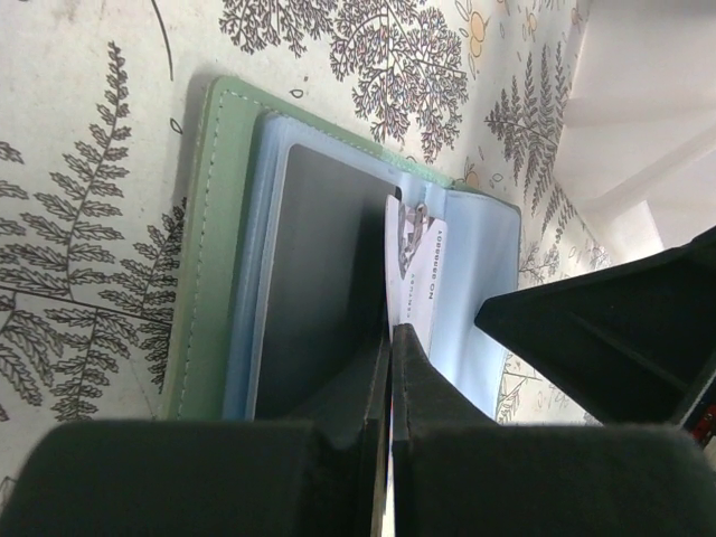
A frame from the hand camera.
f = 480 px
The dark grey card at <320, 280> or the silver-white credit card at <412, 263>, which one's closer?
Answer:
the dark grey card
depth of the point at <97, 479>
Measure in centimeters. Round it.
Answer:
3 cm
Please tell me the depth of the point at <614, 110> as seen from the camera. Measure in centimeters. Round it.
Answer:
23 cm
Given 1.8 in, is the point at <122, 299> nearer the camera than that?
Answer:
no
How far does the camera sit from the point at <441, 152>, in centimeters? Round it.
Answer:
17 cm
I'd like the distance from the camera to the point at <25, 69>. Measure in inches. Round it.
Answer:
3 in
